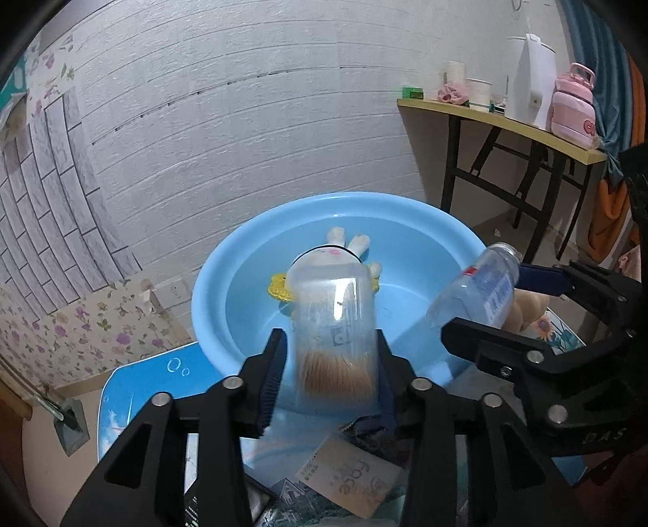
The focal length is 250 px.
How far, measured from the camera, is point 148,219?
52.6 centimetres

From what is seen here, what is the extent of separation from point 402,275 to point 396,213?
0.243 feet

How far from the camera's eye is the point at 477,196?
1070 millimetres

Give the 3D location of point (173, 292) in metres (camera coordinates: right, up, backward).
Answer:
(-0.480, -0.066, -0.676)

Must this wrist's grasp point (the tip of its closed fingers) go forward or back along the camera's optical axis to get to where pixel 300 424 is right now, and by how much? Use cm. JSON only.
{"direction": "forward", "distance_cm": 5.2}

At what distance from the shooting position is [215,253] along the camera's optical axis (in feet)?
0.73

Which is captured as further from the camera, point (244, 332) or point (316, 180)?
point (316, 180)

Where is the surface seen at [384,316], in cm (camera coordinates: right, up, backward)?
(6.3, -4.9, -26.0)

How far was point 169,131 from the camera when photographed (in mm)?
434

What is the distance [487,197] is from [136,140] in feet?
5.01

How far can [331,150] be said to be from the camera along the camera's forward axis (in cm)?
65.0

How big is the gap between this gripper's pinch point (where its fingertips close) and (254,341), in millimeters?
114

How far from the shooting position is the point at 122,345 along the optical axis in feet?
2.22

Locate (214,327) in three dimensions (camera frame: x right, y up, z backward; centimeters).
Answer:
(-8.0, -4.1, -16.2)

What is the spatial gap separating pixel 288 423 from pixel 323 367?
124mm

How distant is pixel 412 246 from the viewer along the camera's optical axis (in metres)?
0.27

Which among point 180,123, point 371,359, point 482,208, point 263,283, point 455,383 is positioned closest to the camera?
point 371,359

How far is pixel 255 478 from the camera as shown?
143 mm

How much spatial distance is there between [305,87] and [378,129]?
26.5 cm

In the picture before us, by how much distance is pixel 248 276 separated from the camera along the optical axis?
24.9 centimetres

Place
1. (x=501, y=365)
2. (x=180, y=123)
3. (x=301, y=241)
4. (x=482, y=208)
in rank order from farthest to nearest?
(x=482, y=208), (x=180, y=123), (x=301, y=241), (x=501, y=365)

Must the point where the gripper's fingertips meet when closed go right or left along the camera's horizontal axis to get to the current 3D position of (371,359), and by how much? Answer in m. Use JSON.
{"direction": "right", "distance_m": 0.020}

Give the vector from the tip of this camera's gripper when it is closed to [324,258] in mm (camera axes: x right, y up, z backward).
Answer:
(-1, 47, -104)

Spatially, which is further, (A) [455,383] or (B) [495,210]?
(B) [495,210]

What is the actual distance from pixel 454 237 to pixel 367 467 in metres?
0.21

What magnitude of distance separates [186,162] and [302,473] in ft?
2.09

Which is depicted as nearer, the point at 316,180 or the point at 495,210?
the point at 316,180
